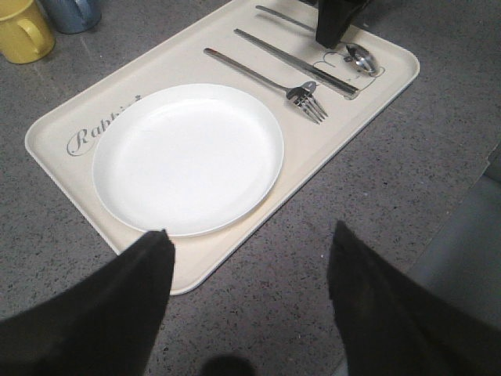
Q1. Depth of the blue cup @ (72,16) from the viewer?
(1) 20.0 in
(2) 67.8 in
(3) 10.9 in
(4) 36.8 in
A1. (1)

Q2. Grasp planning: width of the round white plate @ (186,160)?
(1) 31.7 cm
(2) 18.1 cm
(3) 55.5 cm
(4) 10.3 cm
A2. (2)

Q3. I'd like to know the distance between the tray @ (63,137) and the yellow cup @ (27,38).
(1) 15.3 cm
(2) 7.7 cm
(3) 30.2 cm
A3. (1)

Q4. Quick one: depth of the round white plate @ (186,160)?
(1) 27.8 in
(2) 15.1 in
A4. (2)

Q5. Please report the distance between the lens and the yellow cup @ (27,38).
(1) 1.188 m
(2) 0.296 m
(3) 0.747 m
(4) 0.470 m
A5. (4)

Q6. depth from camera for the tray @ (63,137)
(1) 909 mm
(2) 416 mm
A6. (2)

